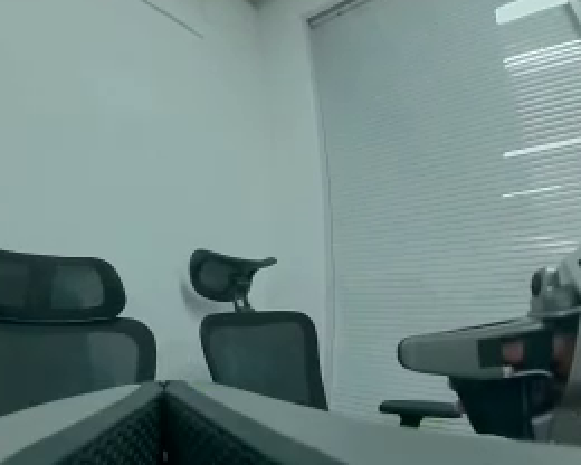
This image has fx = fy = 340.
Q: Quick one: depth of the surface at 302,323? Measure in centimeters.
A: The surface at 302,323 sits about 118.8 cm away.
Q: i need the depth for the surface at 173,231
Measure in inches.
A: The depth is 41.4 in.
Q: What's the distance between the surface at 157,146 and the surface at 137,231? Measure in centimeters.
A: ~30.4 cm
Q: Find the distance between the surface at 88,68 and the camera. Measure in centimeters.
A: About 82.1 cm from the camera.
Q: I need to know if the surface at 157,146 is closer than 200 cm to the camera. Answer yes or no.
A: Yes.
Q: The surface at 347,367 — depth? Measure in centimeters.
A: Approximately 130.1 cm.
